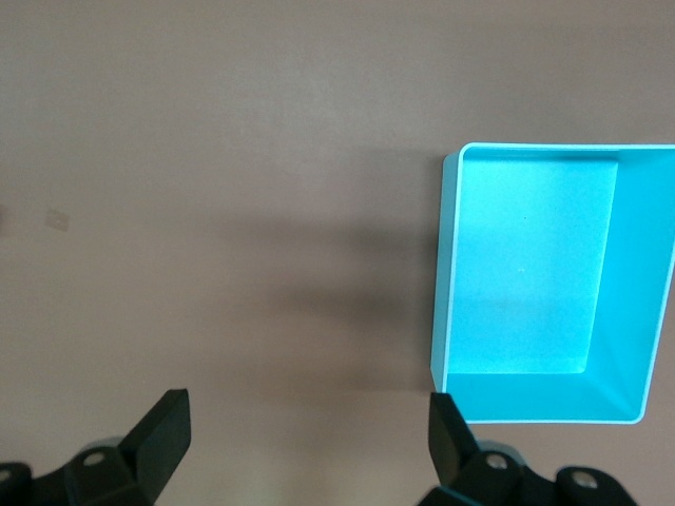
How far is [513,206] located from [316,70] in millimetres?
298

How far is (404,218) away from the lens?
1.724 feet

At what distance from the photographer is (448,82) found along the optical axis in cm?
49.0

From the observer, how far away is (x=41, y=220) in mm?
523

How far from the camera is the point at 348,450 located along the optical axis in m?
0.60

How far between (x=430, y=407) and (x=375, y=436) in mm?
499

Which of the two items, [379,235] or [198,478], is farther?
[198,478]

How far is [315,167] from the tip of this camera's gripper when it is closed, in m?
0.39

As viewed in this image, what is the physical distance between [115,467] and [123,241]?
1.593ft

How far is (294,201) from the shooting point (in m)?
0.52

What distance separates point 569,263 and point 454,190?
0.738 ft

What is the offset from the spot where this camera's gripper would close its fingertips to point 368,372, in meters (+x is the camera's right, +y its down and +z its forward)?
(0.051, 0.106, 0.408)

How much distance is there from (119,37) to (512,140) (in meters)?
0.49

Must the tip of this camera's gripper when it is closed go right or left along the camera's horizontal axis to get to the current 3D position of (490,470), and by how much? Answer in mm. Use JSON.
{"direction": "right", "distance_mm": 48}

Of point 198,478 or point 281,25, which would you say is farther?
point 198,478

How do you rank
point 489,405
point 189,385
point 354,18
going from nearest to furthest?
point 354,18, point 489,405, point 189,385

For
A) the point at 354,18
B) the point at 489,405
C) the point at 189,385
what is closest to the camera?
the point at 354,18

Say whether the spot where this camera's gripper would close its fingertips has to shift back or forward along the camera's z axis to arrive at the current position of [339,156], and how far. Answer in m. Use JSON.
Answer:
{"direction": "forward", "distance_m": 0.344}

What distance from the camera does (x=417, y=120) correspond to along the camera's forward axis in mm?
499

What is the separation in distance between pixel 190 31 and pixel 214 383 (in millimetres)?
456

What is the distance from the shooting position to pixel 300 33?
47.7cm

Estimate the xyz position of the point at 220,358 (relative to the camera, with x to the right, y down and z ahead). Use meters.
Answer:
(-0.166, 0.145, 0.567)

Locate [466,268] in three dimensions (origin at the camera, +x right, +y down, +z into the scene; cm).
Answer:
(16.7, 1.8, 53.9)

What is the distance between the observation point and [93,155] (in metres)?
0.51

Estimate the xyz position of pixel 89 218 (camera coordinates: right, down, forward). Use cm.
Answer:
(-32.4, -4.6, 52.3)

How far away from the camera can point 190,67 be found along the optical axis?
0.48m

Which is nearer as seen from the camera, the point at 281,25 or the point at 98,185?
the point at 281,25
